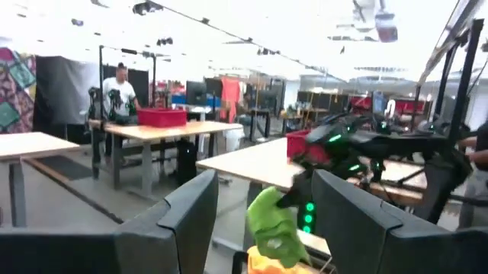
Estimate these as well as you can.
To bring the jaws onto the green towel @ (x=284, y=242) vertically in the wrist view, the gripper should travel 0.309 m down.
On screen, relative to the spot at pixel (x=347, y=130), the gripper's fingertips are lower.
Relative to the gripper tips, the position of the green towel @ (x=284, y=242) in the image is lower.
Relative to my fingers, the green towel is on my right.
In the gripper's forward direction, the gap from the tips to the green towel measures 0.297 m.
